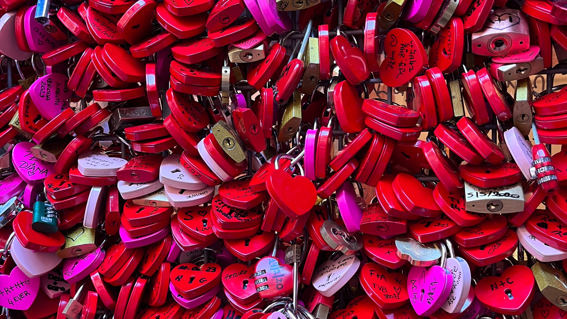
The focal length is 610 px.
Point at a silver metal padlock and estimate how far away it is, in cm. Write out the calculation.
Pixel: (494, 198)
Edge pixels: (465, 198), (524, 200)
Span in the image = √((524 - 465)² + (200 - 198)²) = 59 px
Real span ≈ 4.0 cm
Depth = focal length · real span / span in the image = 610 · 4.0 / 59 = 41.4 cm
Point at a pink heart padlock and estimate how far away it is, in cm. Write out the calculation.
Pixel: (428, 288)
Edge pixels: (419, 314), (436, 265)
Span in the image = √((436 - 419)² + (314 - 265)²) = 52 px
Real span ≈ 3.7 cm
Depth = focal length · real span / span in the image = 610 · 3.7 / 52 = 43.4 cm
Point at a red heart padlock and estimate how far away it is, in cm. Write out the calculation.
Pixel: (507, 290)
Edge pixels: (478, 299), (534, 282)
Span in the image = √((534 - 478)² + (299 - 282)²) = 59 px
Real span ≈ 4.2 cm
Depth = focal length · real span / span in the image = 610 · 4.2 / 59 = 43.4 cm
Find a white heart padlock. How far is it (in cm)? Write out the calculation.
Pixel: (457, 281)
Edge pixels: (449, 240), (457, 312)
Span in the image = √((457 - 449)² + (312 - 240)²) = 72 px
Real span ≈ 5.0 cm
Depth = focal length · real span / span in the image = 610 · 5.0 / 72 = 42.4 cm
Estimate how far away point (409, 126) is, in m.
0.42
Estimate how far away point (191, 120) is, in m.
0.46
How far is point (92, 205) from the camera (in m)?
0.49
